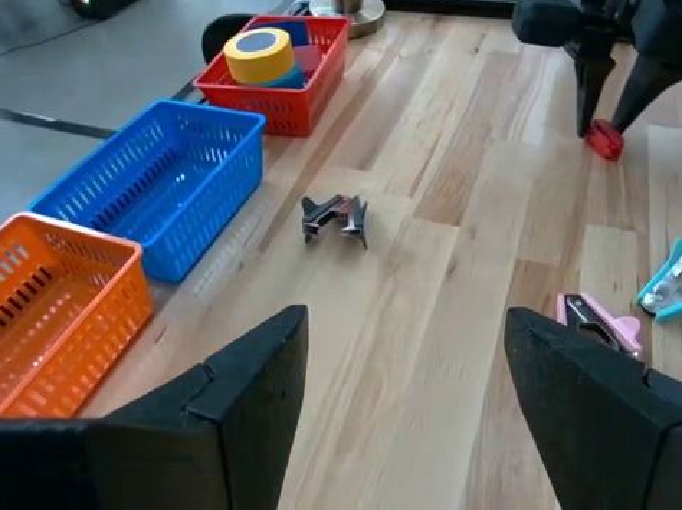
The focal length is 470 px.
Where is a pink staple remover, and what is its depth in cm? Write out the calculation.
Position in the image: (583, 315)
Edges: (557, 300), (636, 338)
Apparent size = sqrt((636 - 557)^2 + (338 - 300)^2) = 88 px
Real size ≈ 5.0 cm
Depth = focal length * real size / apparent size = 470 * 5.0 / 88 = 26.7 cm
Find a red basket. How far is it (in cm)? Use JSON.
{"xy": [292, 108], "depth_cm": 42.1}
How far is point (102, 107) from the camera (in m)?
2.27
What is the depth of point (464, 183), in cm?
38.9
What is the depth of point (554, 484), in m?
0.09
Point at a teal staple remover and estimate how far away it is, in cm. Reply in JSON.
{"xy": [666, 299], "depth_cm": 29.0}
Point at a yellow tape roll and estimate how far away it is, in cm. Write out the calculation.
Position in the image: (256, 49)
Edges: (228, 64), (291, 48)
Apparent size = sqrt((291 - 228)^2 + (64 - 48)^2) = 65 px
Real size ≈ 5.8 cm
Depth = focal length * real size / apparent size = 470 * 5.8 / 65 = 41.9 cm
